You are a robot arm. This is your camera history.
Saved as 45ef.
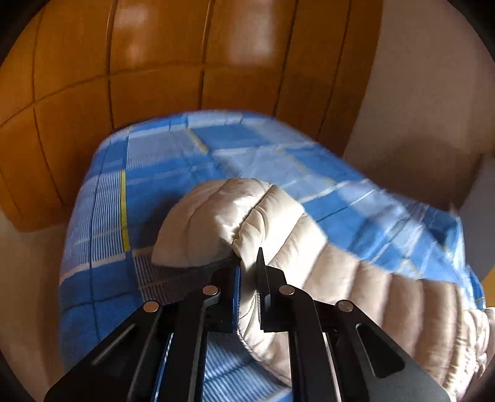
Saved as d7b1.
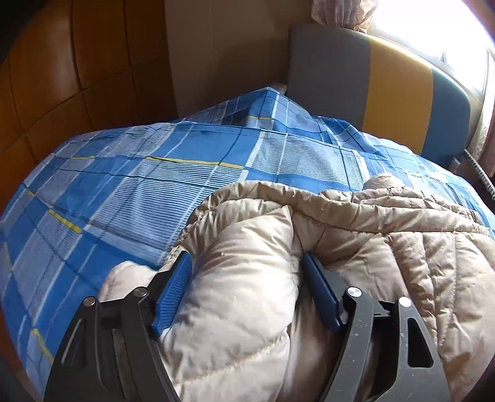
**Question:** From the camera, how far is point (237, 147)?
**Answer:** 11.0 inches

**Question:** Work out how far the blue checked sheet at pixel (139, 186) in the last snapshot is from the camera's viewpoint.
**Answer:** 9.0 inches

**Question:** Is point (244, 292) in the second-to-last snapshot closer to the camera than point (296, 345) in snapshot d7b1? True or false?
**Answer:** false

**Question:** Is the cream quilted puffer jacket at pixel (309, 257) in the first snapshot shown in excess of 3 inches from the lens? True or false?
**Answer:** true

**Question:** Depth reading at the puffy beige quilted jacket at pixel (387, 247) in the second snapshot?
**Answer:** 3.6 inches

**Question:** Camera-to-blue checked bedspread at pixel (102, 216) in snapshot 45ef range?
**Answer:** 7.5 inches

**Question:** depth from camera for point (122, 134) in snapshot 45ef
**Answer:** 14.9 inches

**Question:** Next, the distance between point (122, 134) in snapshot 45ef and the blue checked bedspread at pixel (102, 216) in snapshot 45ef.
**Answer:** 11.7 inches

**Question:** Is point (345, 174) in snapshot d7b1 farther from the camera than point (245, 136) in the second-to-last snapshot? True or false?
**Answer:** false

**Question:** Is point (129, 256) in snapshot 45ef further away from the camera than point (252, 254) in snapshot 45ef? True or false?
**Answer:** true

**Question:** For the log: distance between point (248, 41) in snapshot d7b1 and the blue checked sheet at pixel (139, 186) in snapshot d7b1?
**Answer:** 46.8 inches

